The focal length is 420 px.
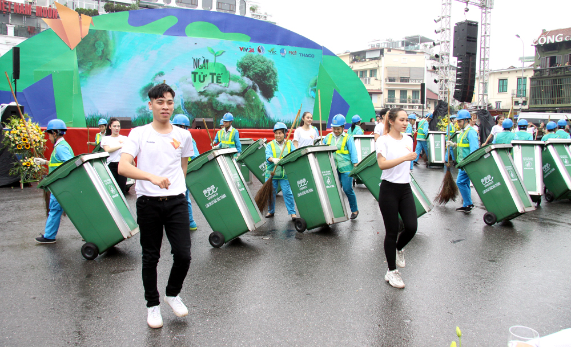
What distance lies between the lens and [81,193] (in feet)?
16.3

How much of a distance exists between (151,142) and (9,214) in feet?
20.1

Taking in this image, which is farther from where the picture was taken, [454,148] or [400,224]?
[454,148]

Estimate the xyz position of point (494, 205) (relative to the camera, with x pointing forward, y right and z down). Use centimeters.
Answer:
(666, 331, 51)

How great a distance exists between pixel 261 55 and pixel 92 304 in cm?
1720

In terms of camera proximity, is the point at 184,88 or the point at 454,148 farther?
the point at 184,88

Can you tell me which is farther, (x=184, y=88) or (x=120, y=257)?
(x=184, y=88)

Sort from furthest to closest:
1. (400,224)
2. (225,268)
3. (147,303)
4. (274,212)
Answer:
(274,212)
(400,224)
(225,268)
(147,303)

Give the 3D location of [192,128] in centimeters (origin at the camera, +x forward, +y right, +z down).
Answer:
(1712, -377, -183)

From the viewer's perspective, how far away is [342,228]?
670 centimetres

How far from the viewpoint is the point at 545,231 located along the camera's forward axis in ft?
21.2

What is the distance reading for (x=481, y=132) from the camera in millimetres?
18547

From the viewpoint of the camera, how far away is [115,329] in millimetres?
3363

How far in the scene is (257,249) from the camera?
5574mm

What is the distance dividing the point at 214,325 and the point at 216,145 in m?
6.68

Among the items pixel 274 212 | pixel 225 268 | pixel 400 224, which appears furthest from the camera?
pixel 274 212

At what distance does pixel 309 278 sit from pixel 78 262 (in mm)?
2771

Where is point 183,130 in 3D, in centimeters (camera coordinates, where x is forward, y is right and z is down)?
(346, -84, -35)

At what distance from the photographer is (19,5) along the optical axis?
56500 millimetres

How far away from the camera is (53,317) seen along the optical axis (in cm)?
359

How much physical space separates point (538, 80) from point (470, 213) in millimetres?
37271

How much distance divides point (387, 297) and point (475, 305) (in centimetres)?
77

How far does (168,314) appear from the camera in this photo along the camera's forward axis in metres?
3.64
